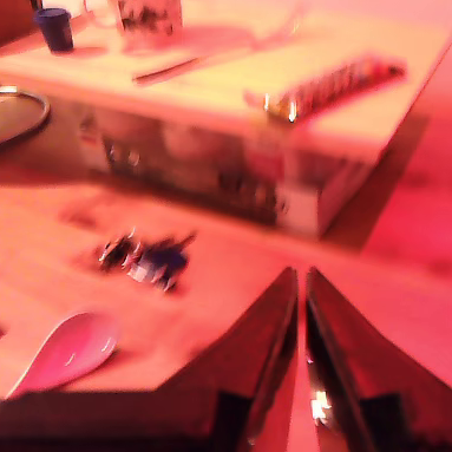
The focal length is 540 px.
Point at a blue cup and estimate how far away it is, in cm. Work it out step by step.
Position in the image: (52, 20)
Opposite edges: (51, 9), (55, 51)
Size in the image = √((55 - 51)² + (51 - 9)²) = 42 px
Actual size ≈ 4.3 cm
Depth = focal length × actual size / size in the image = 540 × 4.3 / 42 = 55.3 cm
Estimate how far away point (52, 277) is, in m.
0.494
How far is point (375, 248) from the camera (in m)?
0.508
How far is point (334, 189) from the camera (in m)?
0.527
